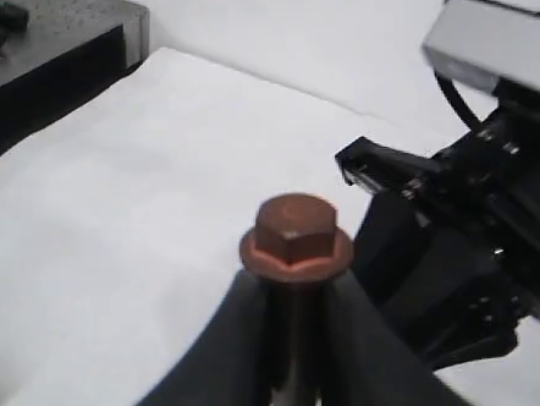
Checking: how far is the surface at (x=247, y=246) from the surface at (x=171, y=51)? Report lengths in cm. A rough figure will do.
I get 84 cm.
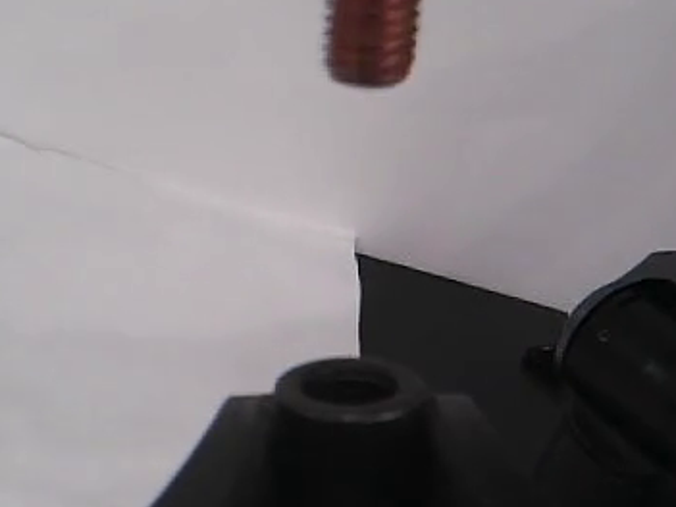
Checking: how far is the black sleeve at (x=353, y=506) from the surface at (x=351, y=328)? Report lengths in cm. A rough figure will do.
I get 54 cm.
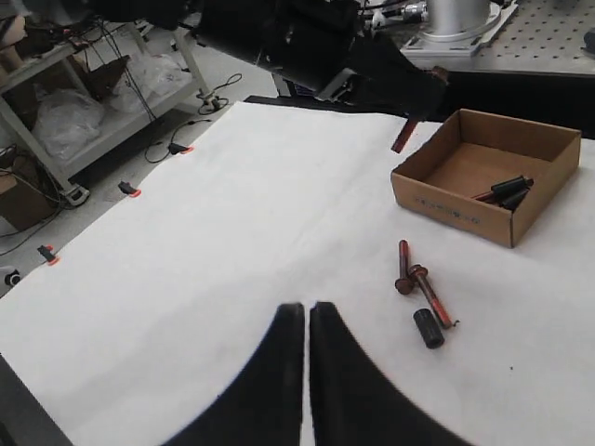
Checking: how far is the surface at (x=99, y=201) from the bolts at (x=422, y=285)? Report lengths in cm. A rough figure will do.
I get 226 cm.
